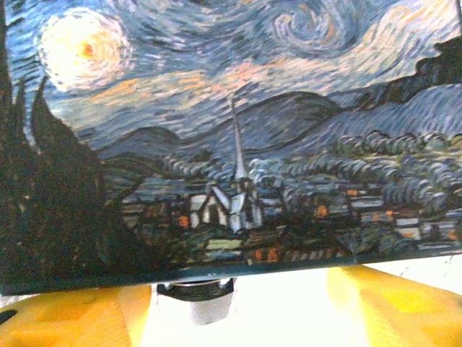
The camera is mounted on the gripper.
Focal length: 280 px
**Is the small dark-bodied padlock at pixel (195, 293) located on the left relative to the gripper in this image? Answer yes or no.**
yes

